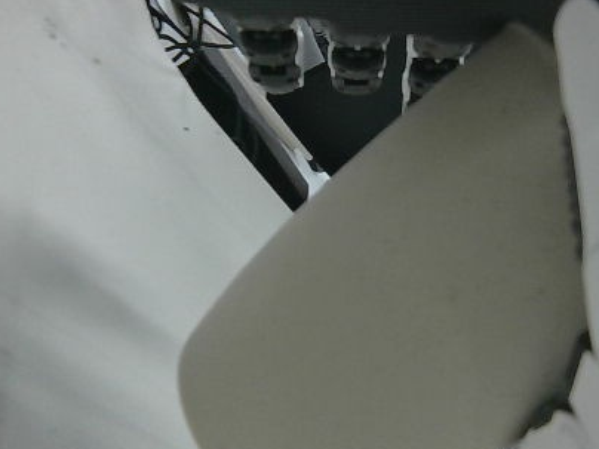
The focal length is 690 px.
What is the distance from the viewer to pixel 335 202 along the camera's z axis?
0.12 m

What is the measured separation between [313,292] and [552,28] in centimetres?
5.8

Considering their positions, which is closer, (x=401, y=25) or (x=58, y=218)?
(x=401, y=25)

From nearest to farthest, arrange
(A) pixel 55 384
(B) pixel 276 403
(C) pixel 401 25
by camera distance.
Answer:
(C) pixel 401 25, (B) pixel 276 403, (A) pixel 55 384

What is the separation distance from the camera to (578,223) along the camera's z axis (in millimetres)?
93

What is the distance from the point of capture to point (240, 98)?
815 mm

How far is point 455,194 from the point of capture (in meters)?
0.10

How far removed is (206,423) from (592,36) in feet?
0.34

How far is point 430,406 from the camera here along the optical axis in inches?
4.51

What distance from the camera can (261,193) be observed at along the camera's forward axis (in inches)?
26.48

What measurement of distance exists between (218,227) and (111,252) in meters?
0.16

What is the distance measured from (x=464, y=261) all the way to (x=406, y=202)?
13mm

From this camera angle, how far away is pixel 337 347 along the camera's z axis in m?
0.12

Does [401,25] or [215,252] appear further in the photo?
[215,252]

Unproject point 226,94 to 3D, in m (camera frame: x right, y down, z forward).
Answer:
(-0.081, -0.146, 0.775)

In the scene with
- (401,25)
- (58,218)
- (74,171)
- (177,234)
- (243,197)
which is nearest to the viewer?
(401,25)

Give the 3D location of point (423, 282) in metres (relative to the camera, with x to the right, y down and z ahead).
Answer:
(0.020, 0.009, 0.109)

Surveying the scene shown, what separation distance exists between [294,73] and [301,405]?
93 millimetres

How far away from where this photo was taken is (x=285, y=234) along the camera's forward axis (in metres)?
0.13

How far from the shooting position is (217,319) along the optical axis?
13.9 centimetres

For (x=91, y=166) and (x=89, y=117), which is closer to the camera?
(x=91, y=166)

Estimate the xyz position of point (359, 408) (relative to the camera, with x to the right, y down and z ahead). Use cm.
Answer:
(1.1, 3.2, 12.0)

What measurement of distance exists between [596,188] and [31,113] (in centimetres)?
32.9
